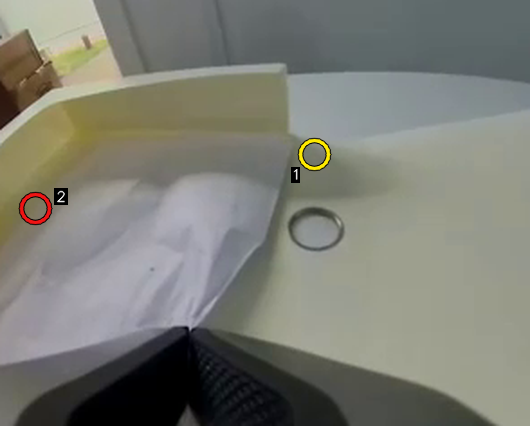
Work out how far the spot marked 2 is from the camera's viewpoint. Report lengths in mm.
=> 155
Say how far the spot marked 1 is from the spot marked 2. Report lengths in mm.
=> 209
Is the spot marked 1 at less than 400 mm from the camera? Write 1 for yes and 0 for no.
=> 1
